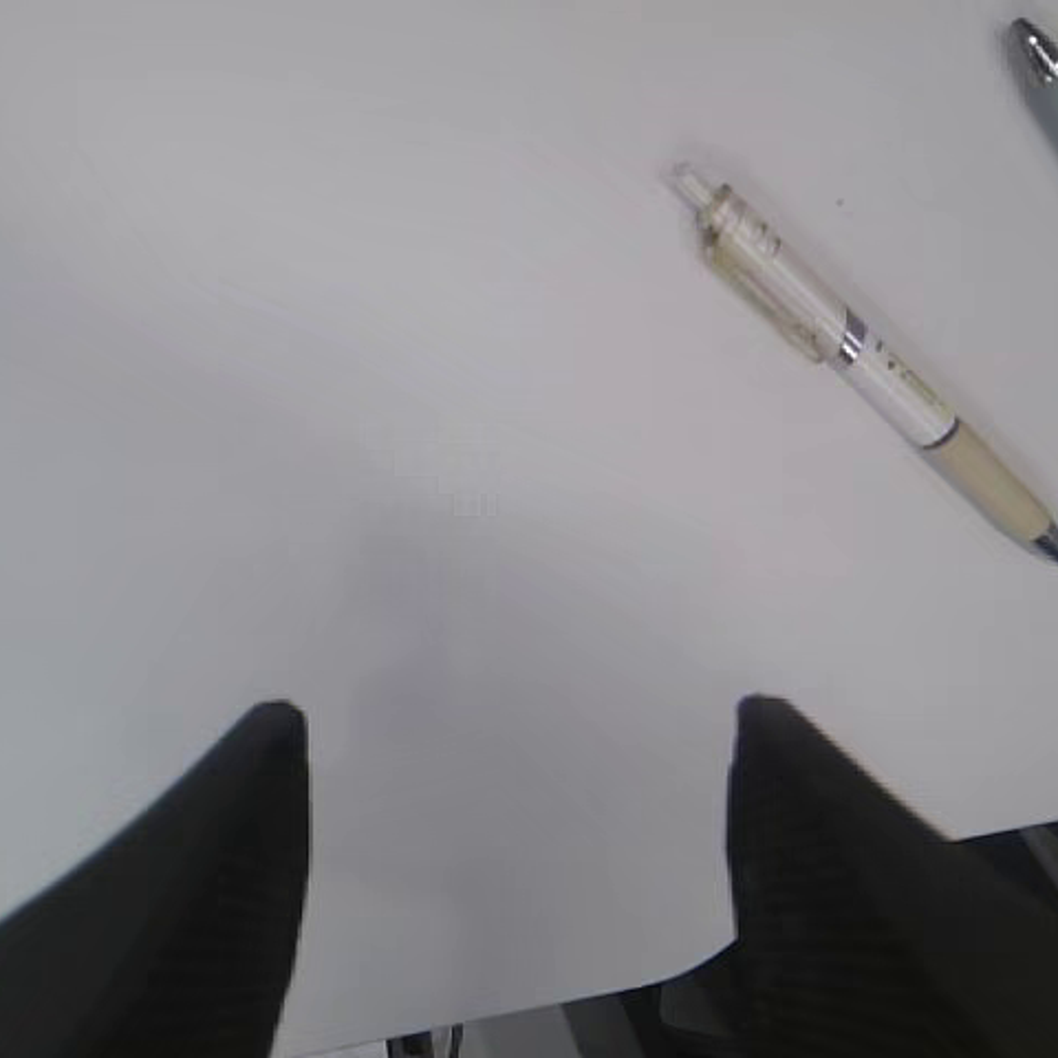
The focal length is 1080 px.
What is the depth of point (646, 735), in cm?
28.8
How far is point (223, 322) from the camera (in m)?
0.254
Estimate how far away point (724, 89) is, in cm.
26.4
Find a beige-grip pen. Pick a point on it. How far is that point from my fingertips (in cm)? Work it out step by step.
Where the fingertips would meet: pixel (522, 777), depth ≈ 12.0 cm
Beige-grip pen: pixel (748, 252), depth ≈ 26.2 cm
Ahead = object depth − fingertip depth = 26.2 − 12.0 = 14.2 cm
Right of the fingertips ≈ 5.7 cm
Down from the fingertips ≈ -8.9 cm
Total distance = √(ahead² + right² + down²) = √(14.2² + 5.7² + (-8.9)²) = 17.7 cm
